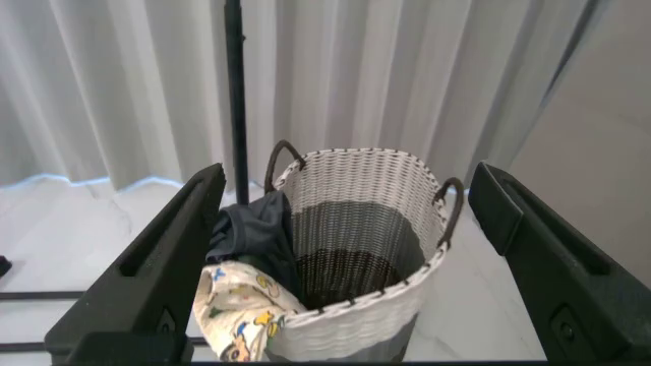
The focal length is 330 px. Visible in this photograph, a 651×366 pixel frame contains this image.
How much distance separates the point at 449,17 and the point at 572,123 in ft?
1.614

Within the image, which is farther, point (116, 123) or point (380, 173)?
point (116, 123)

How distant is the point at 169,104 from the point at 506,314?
126.4cm

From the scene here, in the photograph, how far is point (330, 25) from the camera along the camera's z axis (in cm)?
102.7

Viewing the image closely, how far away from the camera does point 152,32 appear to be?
39.10 inches

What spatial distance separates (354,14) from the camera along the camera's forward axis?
1012 millimetres

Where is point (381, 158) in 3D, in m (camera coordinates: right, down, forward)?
(0.141, -0.061, 0.780)

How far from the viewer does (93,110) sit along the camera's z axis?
1100 millimetres

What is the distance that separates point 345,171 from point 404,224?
0.618 feet

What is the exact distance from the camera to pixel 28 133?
117.7cm

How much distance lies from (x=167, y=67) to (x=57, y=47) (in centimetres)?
33.8

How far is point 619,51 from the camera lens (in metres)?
0.845

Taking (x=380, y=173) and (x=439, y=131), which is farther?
(x=439, y=131)

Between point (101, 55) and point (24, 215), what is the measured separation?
591mm

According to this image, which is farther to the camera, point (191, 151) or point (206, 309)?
point (191, 151)

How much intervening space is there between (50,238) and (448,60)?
1413 mm

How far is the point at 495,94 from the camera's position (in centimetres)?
120.5

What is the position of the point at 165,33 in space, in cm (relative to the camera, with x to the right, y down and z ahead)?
(-49.0, -47.0, 100.9)

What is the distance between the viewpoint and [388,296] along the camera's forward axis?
1.347 feet

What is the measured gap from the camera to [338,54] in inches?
41.91

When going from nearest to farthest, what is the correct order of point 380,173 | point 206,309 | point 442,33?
point 206,309 < point 380,173 < point 442,33

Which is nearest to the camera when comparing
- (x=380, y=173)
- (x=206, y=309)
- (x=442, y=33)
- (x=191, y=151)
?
(x=206, y=309)

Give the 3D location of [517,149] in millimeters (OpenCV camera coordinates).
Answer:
(723, -126, 1203)
